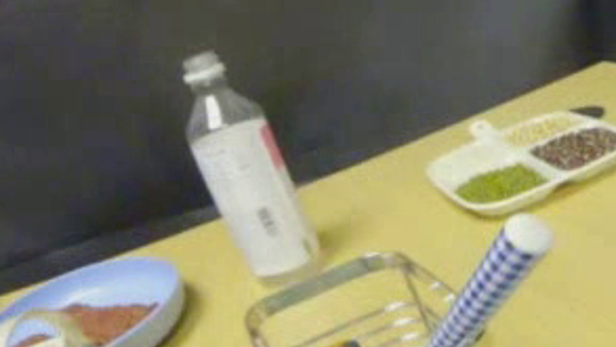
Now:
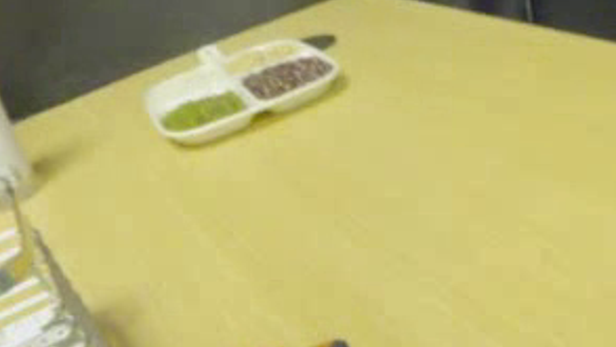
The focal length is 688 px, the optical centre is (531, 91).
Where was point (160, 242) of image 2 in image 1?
[499, 309]
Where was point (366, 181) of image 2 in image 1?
out of view
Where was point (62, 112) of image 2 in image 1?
[326, 186]
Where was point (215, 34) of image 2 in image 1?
[475, 108]
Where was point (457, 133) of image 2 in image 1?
out of view
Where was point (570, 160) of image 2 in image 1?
out of view
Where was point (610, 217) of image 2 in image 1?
out of view
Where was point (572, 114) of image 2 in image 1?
out of view
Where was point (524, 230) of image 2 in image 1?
out of view
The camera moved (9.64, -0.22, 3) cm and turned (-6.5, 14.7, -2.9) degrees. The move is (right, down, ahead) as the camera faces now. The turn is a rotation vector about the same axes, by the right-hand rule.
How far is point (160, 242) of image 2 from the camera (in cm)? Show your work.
In image 1: (499, 309)
Lens distortion: too large to triangulate
Depth ≈ 36.9 cm
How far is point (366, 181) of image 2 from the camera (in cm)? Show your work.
In image 1: out of view, so can't triangulate
Depth ≈ 41.8 cm
